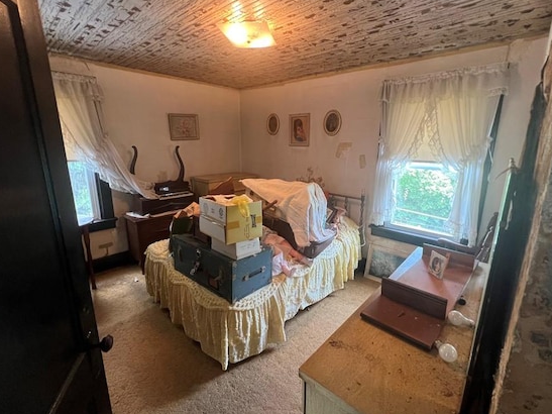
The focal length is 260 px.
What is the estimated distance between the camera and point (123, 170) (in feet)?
10.3

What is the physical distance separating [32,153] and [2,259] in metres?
0.26

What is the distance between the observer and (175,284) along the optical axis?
2.10 m

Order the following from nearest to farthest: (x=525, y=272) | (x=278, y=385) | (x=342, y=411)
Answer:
1. (x=525, y=272)
2. (x=342, y=411)
3. (x=278, y=385)

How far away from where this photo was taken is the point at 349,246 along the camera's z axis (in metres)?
2.82

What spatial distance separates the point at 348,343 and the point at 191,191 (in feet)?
10.3

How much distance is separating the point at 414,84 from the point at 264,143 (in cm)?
219

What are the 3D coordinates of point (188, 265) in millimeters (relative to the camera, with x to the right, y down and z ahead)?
(-642, 431, 2008)

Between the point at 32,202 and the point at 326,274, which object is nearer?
the point at 32,202

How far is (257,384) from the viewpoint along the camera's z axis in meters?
1.82

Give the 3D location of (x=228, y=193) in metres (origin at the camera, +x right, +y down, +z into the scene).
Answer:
(-0.52, -0.16, 3.00)

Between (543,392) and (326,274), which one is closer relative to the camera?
(543,392)

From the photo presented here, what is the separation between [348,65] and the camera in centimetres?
277

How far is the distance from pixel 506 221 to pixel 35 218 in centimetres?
108

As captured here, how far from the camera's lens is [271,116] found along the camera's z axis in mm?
3808

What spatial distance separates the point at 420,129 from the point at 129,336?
3.19 metres

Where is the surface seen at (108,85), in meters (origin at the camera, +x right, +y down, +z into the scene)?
(-1.85, -1.36, 3.03)

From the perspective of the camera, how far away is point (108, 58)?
2778mm

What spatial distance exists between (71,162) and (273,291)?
105 inches

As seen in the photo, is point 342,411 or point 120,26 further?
point 120,26

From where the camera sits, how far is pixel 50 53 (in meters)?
2.61

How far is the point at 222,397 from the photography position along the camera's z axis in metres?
1.74

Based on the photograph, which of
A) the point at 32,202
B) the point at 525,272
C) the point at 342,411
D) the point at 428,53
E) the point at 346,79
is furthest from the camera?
the point at 346,79
